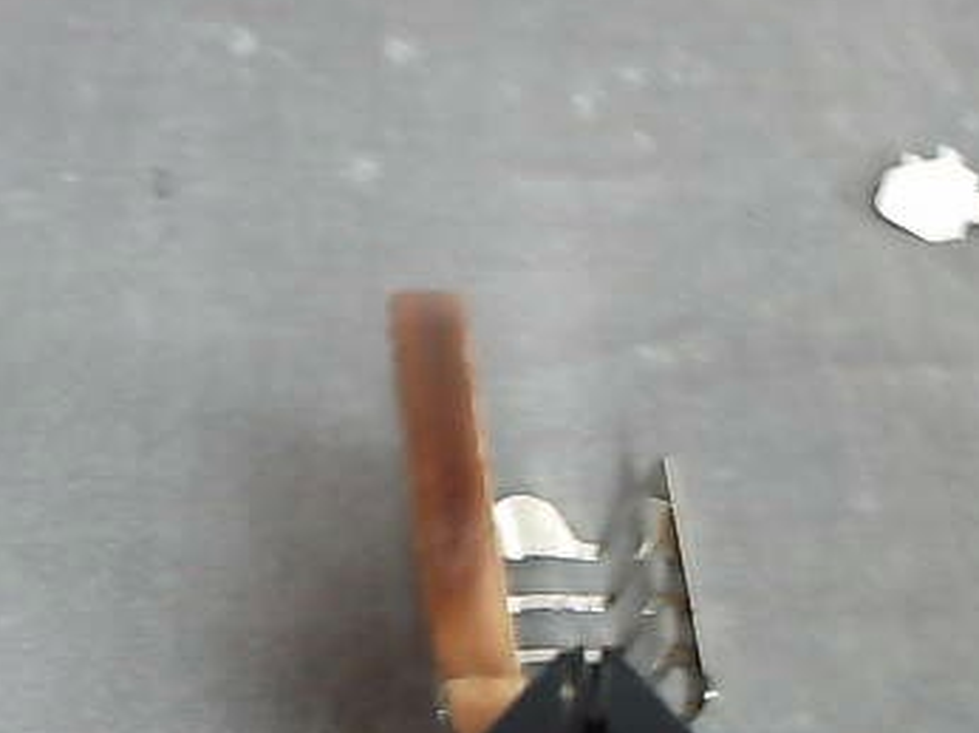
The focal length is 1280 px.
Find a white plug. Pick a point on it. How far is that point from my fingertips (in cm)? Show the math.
Where the fingertips would meet: pixel (586, 692), depth ≈ 13.3 cm
White plug: pixel (926, 196), depth ≈ 54.0 cm
Forward = object depth − fingertip depth = 54.0 − 13.3 = 40.7 cm
Right of the fingertips ≈ 14.2 cm
Down from the fingertips ≈ -12.6 cm
Total distance = √(forward² + right² + down²) = √(40.7² + 14.2² + (-12.6)²) = 44.9 cm
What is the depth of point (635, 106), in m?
0.564
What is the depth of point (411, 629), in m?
0.417
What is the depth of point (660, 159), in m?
0.549
